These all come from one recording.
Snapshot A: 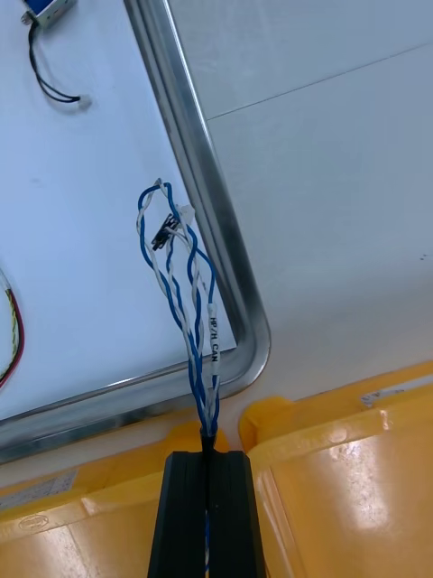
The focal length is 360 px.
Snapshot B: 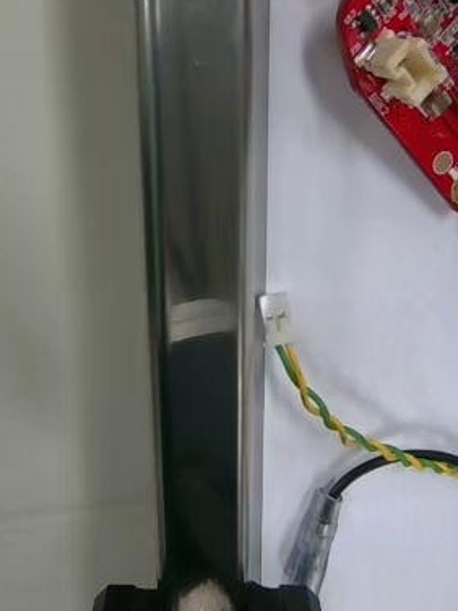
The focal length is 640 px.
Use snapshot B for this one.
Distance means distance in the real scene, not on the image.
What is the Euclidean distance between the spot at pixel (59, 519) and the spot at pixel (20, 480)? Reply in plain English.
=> The estimated distance from the spot at pixel (20, 480) to the spot at pixel (59, 519) is 0.013 m.
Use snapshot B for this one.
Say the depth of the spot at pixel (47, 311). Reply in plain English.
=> The distance between the lens and the spot at pixel (47, 311) is 0.118 m.
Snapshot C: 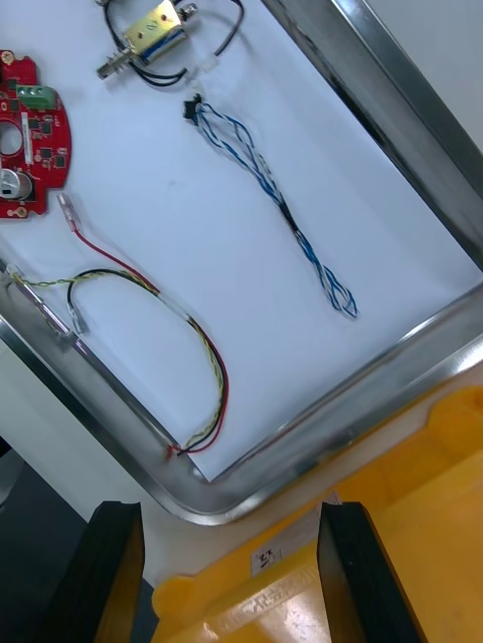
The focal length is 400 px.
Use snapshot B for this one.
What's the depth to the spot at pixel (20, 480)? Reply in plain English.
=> From the lens, the spot at pixel (20, 480) is about 0.129 m away.
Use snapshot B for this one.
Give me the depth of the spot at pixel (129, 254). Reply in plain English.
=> Looking through the camera, the spot at pixel (129, 254) is about 0.118 m away.
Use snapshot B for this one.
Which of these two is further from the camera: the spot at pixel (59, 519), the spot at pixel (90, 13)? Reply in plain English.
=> Between the spot at pixel (59, 519) and the spot at pixel (90, 13), the greater distance from the camera belongs to the spot at pixel (59, 519).
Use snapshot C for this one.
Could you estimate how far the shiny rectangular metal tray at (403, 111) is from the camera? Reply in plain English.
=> The image puts the shiny rectangular metal tray at (403, 111) at a depth of 0.190 m.
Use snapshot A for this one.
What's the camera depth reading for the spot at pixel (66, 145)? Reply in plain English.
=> The distance from the camera to the spot at pixel (66, 145) is 0.246 m.
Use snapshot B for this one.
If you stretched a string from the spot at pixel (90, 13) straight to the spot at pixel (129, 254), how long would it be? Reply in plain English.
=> The direct distance between the spot at pixel (90, 13) and the spot at pixel (129, 254) works out to 0.041 m.
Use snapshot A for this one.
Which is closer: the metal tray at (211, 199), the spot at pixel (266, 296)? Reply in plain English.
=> Out of the metal tray at (211, 199) and the spot at pixel (266, 296), closest to the camera is the metal tray at (211, 199).
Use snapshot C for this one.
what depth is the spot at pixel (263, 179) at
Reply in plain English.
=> The scene depth at the spot at pixel (263, 179) is 0.225 m.
